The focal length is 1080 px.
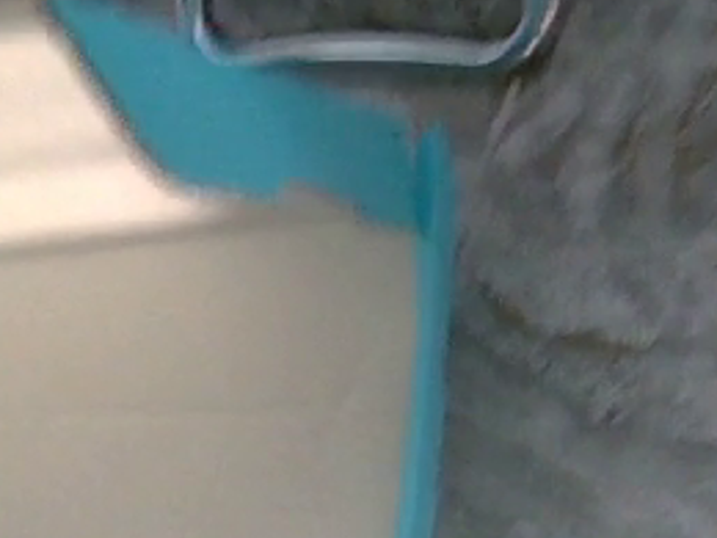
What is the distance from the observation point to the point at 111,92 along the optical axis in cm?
12.3

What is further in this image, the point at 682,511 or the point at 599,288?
the point at 599,288

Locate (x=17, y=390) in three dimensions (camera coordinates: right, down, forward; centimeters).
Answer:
(-8.9, 3.1, 27.1)

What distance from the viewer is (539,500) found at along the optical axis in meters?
0.233

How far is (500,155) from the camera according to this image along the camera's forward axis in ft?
0.905

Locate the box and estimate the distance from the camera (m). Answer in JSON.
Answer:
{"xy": [97, 467], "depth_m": 0.254}

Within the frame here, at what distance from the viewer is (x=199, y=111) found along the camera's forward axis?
0.475 feet

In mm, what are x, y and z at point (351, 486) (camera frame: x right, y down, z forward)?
(-2, 48, 239)

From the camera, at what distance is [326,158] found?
0.611 feet

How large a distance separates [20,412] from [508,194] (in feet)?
0.438

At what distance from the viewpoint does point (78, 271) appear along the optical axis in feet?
0.934

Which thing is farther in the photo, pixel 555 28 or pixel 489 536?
pixel 555 28

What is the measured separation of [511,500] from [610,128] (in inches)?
3.71

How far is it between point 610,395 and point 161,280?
113mm

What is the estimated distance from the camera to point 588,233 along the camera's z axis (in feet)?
0.852

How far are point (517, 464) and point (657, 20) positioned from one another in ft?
0.387

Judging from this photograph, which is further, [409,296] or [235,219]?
[235,219]

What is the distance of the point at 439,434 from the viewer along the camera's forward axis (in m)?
0.231
